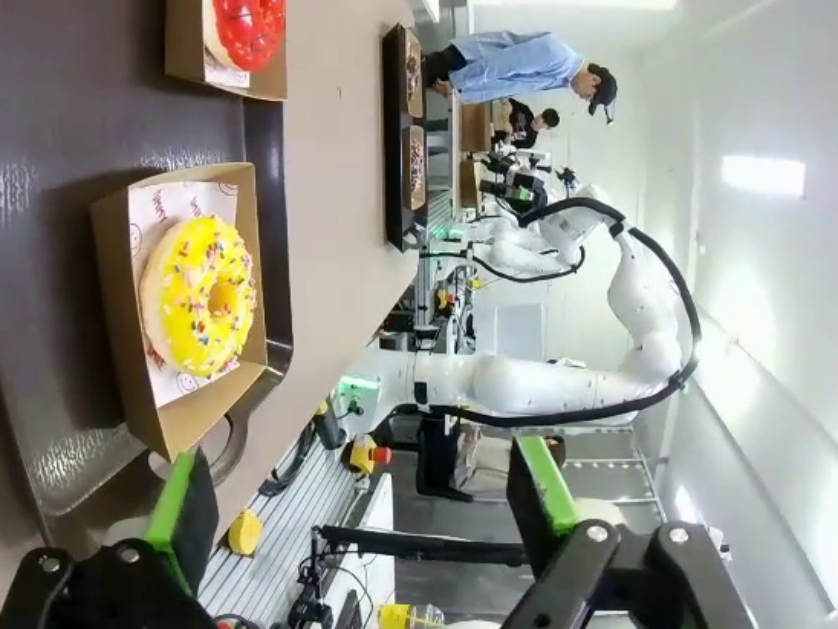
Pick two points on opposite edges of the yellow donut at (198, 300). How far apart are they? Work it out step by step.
Actual size: about 8.9 cm
Edge pixels: (189, 220), (206, 375)
Size in pixels = sqrt((206 - 189)^2 + (375 - 220)^2) = 156 px
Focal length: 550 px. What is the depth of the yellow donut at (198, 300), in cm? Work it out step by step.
Depth = focal length * actual size / size in pixels = 550 * 8.9 / 156 = 31.4 cm
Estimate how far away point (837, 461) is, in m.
1.785
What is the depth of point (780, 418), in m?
2.413
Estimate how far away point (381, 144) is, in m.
0.885
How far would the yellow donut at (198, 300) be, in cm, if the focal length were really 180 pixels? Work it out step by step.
Depth = focal length * actual size / size in pixels = 180 * 8.9 / 156 = 10.3 cm
